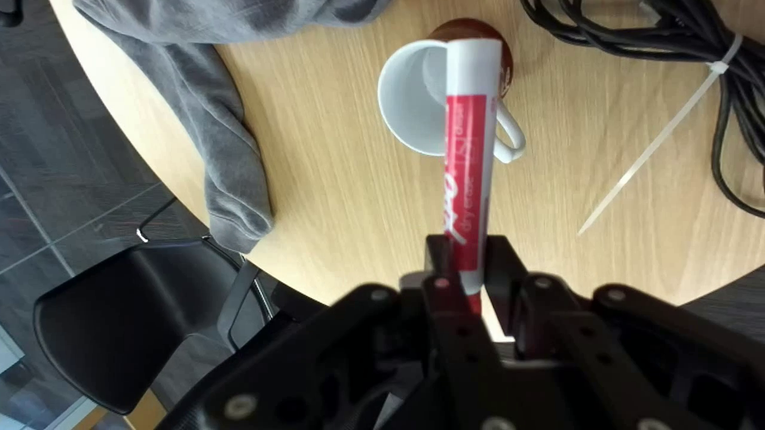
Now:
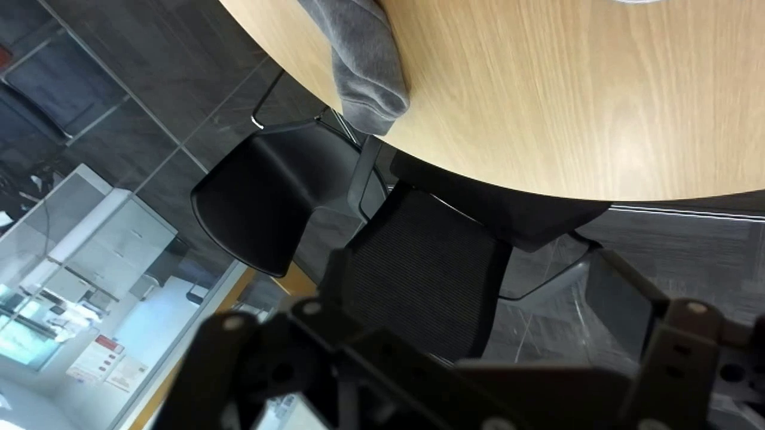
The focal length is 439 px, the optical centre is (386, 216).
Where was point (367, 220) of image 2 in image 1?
[235, 350]
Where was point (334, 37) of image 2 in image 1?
[204, 153]
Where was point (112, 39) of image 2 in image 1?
[10, 136]
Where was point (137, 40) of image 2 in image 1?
[39, 141]
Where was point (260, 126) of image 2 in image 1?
[145, 240]
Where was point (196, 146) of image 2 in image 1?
[75, 256]
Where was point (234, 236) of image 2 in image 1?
[78, 357]
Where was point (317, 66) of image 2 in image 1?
[192, 181]
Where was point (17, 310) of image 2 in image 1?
out of view
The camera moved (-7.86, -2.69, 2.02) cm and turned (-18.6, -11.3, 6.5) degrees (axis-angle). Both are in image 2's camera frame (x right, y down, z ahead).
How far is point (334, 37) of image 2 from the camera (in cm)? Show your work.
In image 1: (204, 153)
Lens distortion: small
With the camera's turn undone = (204, 153) rotated by (18.6, 11.3, -6.5) degrees = (273, 22)
Parallax in x = 273 - 334 = -61 px
Pixels from centre = 273 - 386 = -113 px
Depth = (focal length × move right - pixels from centre × move ahead) / parallax = (439 × (-7.86) - (-113) × 2.02) / (-61) = (-3450.54 - (-228.26)) / (-61) = -3222.28 / (-61) = 52.8 cm
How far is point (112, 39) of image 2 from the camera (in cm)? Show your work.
In image 1: (10, 136)
Lens distortion: small
With the camera's turn undone = (10, 136) rotated by (18.6, 11.3, -6.5) degrees = (100, 36)
Parallax in x = 100 - 112 = -12 px
Pixels from centre = 100 - 386 = -286 px
Depth = (focal length × move right - pixels from centre × move ahead) / parallax = (439 × (-7.86) - (-286) × 2.02) / (-12) = (-3450.54 - (-577.72)) / (-12) = -2872.82 / (-12) = 239.4 cm
